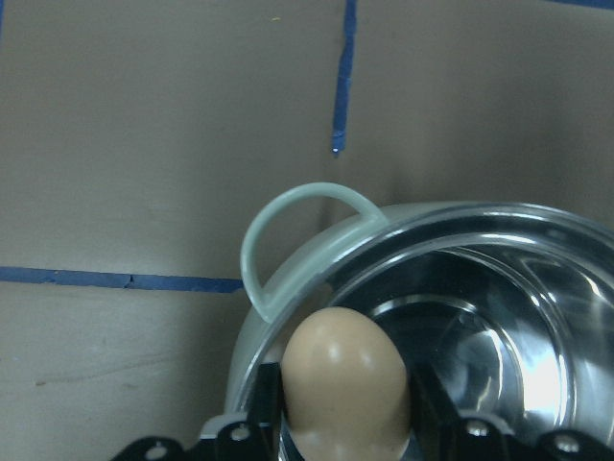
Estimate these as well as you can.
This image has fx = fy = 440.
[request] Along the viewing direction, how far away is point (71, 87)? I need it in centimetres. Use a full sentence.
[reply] The camera sees point (71, 87) at a depth of 30.4 centimetres.
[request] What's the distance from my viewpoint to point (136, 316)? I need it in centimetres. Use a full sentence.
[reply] The camera sees point (136, 316) at a depth of 30.7 centimetres.
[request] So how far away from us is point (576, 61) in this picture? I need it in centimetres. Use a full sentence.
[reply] The range from the camera to point (576, 61) is 33.6 centimetres.
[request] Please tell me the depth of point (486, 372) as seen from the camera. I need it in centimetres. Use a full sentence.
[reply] The estimated depth of point (486, 372) from the camera is 26.6 centimetres.
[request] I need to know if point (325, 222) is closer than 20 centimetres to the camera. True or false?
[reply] False.
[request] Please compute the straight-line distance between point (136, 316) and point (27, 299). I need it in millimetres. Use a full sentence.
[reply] The segment joining point (136, 316) and point (27, 299) has a length of 73 millimetres.
